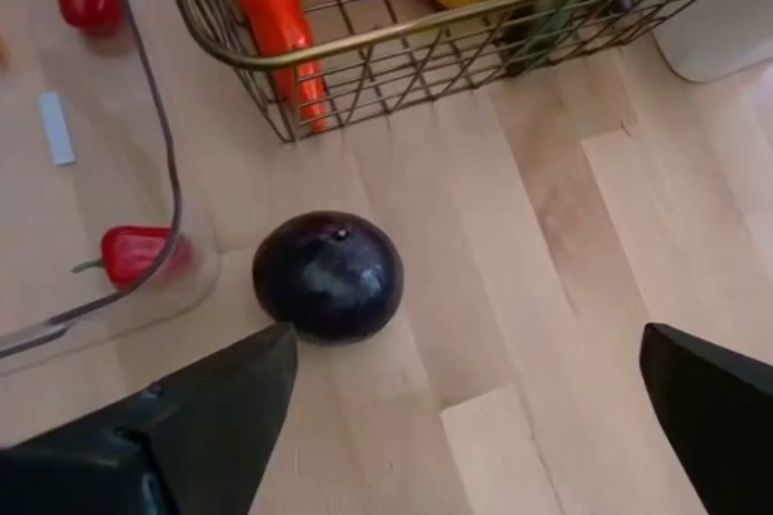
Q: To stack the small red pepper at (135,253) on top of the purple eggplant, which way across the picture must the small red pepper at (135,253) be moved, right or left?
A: Right.
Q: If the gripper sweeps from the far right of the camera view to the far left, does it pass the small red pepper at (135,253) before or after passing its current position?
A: After.
